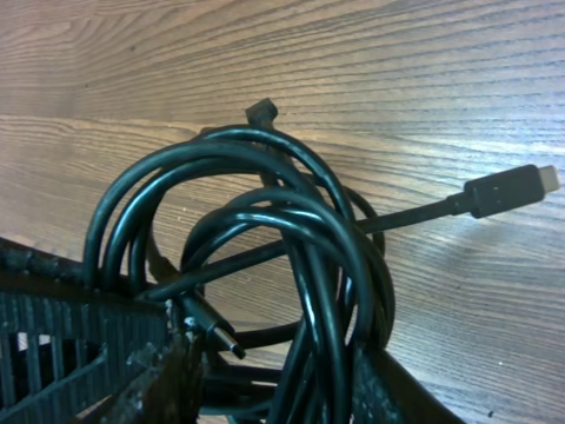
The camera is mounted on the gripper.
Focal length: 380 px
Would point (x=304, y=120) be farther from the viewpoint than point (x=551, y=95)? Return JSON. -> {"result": true}
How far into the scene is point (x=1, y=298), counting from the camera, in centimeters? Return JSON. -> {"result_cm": 7.6}
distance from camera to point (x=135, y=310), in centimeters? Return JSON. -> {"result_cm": 9.2}
